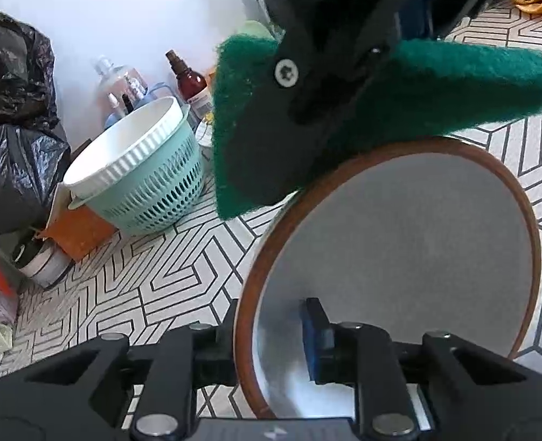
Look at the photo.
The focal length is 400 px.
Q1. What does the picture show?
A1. A gripper is close to a grey dish with a brown rim and a green cloth-like item on a surface with a black and white line pattern, with stacked baskets and bottles in the background.

Q2. In terms of depth, which comes first from the camera: point (199, 47) or point (292, 387)? Reply in plain English.
A2. Point (292, 387) is closer to the camera.

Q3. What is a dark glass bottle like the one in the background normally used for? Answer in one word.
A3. Storage

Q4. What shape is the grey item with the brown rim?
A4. Round

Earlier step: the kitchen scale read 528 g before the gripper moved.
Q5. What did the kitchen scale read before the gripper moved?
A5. 528 g

